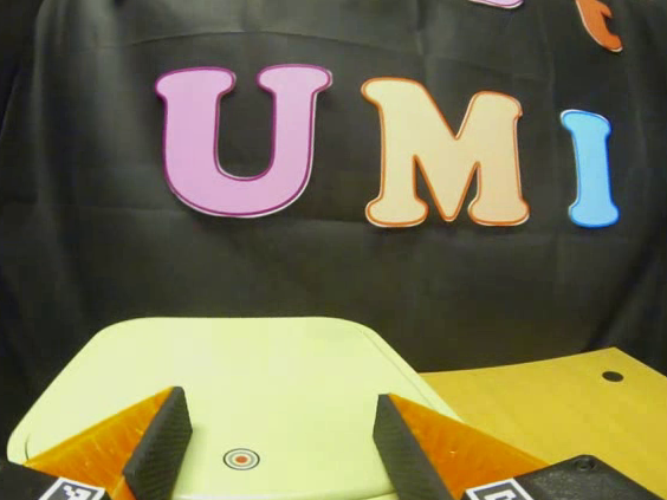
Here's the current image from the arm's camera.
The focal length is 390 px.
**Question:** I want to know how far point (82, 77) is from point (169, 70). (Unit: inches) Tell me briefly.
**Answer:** The distance of point (82, 77) from point (169, 70) is about 7 in.

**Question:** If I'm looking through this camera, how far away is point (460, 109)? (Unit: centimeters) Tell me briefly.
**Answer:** From the lens, point (460, 109) is about 64 cm away.

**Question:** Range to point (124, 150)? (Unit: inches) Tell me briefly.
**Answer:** Point (124, 150) sits 23 in from the camera.

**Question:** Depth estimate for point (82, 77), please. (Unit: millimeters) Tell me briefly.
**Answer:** The range from the camera to point (82, 77) is 530 mm.

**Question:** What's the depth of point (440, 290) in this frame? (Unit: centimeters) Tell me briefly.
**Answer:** The distance from the camera to point (440, 290) is 68 cm.

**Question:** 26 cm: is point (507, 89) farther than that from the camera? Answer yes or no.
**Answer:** Yes.

